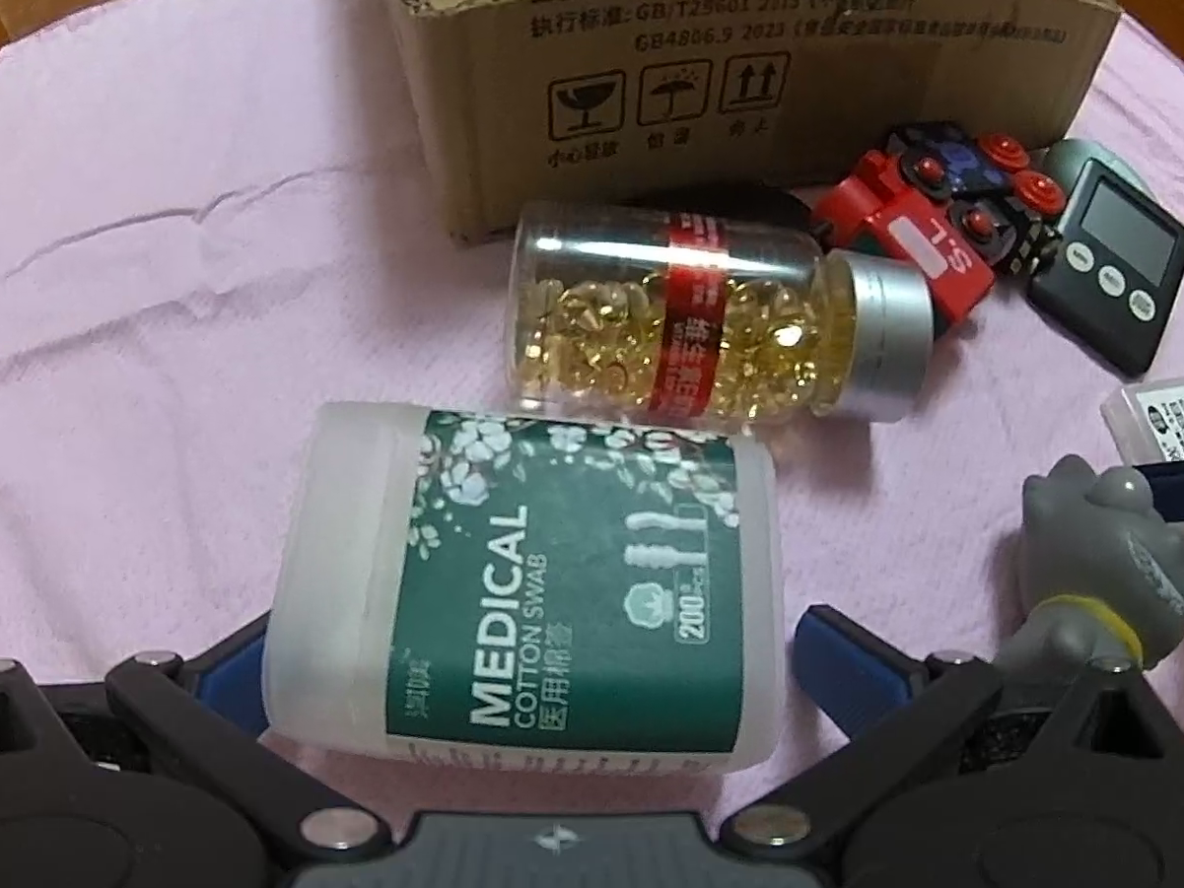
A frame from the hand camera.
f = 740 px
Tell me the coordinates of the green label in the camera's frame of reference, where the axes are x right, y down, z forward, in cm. [0.2, 2.6, 11.0]
